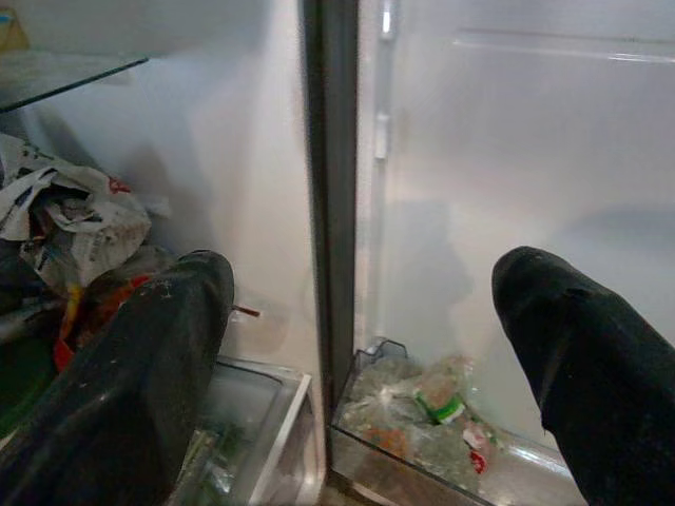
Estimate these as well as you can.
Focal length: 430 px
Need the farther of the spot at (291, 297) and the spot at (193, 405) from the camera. spot at (291, 297)
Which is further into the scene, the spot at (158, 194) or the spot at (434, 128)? spot at (158, 194)
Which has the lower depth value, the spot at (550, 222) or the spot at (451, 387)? spot at (550, 222)
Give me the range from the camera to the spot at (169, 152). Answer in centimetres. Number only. 40.8
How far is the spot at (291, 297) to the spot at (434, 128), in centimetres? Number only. 25.2
